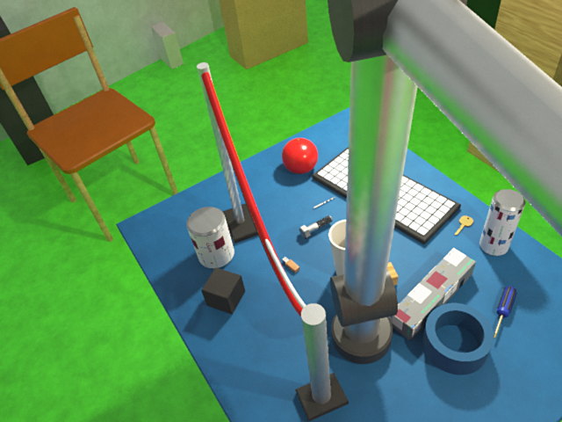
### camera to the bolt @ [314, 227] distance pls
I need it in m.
1.022 m

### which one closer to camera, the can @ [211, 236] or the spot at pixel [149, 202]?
The can @ [211, 236]

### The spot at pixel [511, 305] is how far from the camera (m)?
0.860 m

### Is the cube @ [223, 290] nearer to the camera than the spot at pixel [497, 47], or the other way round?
The spot at pixel [497, 47]

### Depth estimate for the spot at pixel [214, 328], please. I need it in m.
0.906 m

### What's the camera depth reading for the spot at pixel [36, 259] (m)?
2.283 m

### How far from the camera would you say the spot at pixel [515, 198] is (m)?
0.867 m

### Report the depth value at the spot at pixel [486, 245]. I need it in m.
0.942 m

